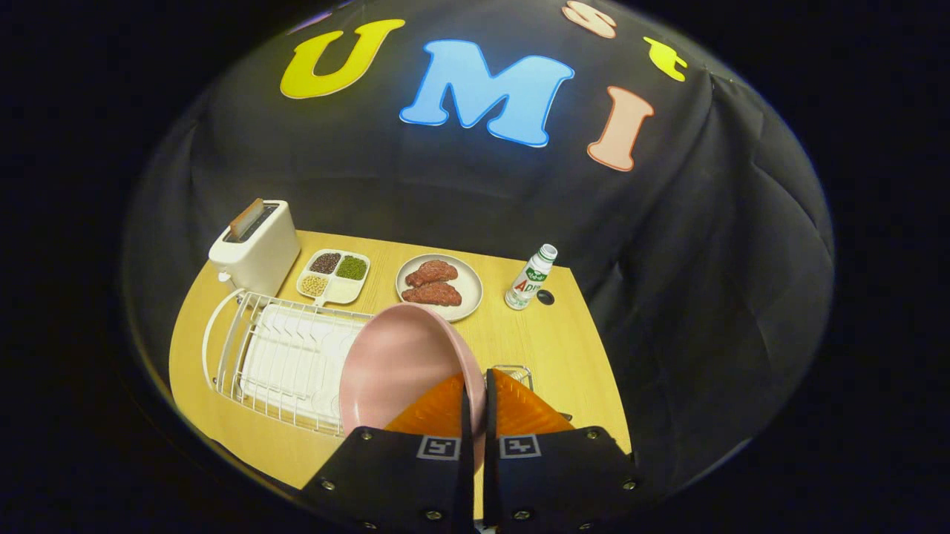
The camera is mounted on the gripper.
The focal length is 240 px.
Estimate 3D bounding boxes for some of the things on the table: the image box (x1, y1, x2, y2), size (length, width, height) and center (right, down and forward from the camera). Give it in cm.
- white bottle: [505, 244, 557, 310]; [5.2, 4.6, 18.5]; [11.1, 3.7, 50.3] cm

